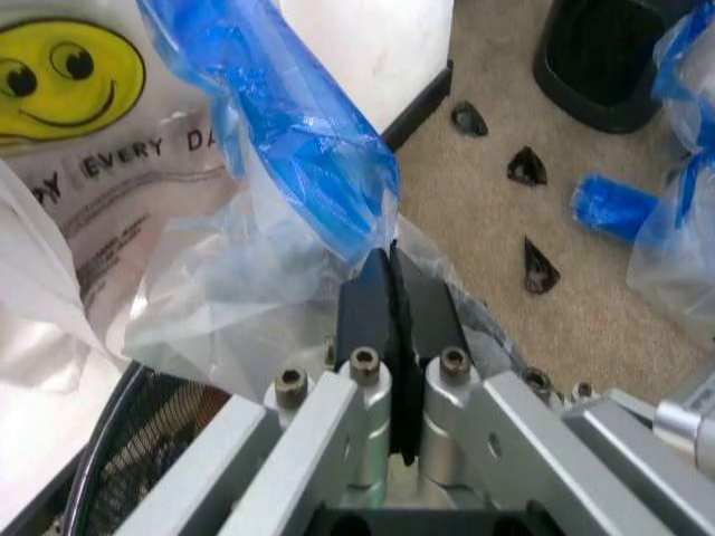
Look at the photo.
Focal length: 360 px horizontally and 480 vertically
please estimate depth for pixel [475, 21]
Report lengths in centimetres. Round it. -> 78 cm
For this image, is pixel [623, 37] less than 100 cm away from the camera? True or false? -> True
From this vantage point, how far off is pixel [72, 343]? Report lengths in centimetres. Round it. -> 33 cm
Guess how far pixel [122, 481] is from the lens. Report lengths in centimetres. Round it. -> 48 cm
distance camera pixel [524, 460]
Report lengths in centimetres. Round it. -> 7 cm
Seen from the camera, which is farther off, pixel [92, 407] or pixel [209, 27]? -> Pixel [92, 407]
